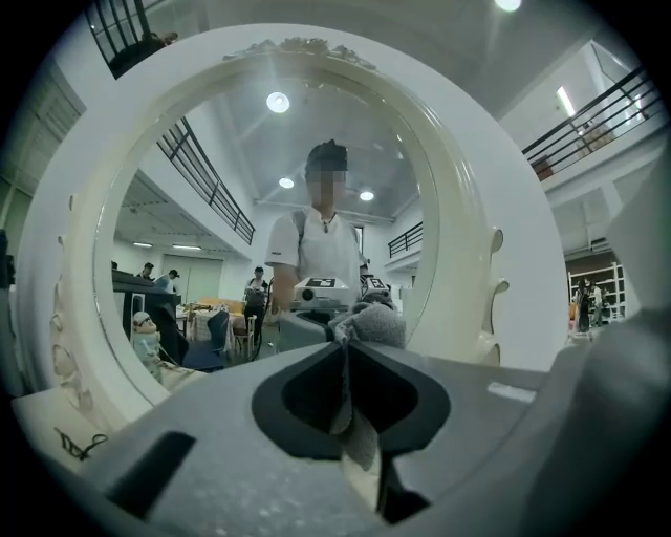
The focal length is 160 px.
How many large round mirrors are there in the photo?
There is one large round mirror in the photo.

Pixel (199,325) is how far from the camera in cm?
Looks like 192.7 cm.

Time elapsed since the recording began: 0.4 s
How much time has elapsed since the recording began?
The time elapsed since the recording began is 0.4 s.

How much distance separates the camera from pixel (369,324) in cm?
Roughly 11.4 cm.

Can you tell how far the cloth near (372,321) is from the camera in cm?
Its depth is about 11.4 cm.

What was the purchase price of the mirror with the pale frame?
Cannot be determined from the photo.

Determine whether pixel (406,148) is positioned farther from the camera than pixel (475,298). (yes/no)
Yes

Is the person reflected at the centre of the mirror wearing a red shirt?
No, the person reflected at the centre of the mirror is wearing a white shirt.

